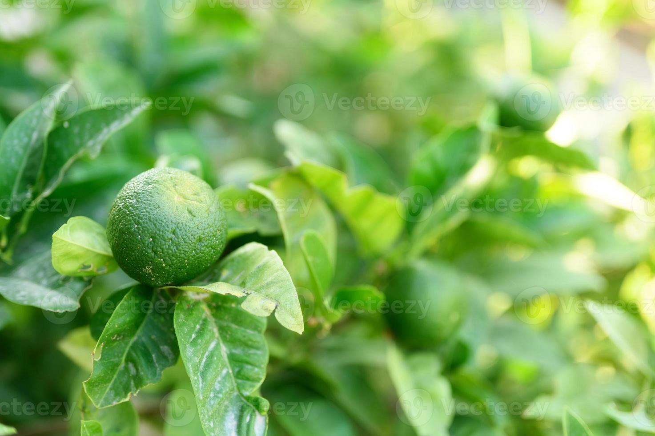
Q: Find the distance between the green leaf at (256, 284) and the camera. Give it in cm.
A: Approximately 30.4 cm.
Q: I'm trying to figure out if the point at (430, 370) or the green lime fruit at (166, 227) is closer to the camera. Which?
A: The green lime fruit at (166, 227) sits closer.
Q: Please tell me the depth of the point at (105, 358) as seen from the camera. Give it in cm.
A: Roughly 30.7 cm from the viewpoint.
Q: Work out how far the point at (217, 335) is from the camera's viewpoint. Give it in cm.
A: It's about 31.8 cm away.
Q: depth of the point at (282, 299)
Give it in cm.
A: Approximately 29.4 cm.
